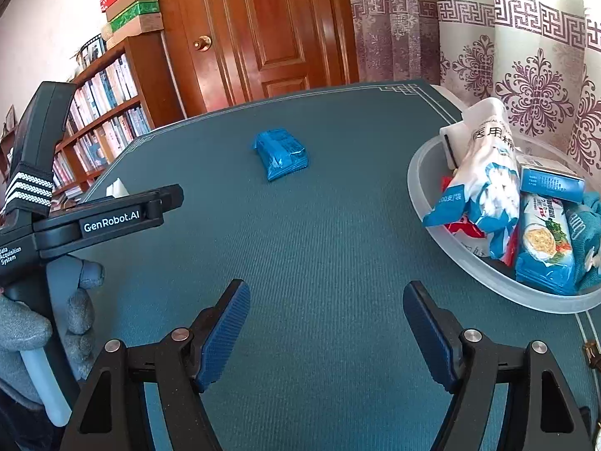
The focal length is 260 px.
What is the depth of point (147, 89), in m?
0.74
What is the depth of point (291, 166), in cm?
27.9
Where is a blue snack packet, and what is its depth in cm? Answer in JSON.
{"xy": [282, 153], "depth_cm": 27.5}
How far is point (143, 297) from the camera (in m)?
0.18
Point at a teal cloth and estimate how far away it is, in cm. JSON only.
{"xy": [325, 385], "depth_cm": 12.3}
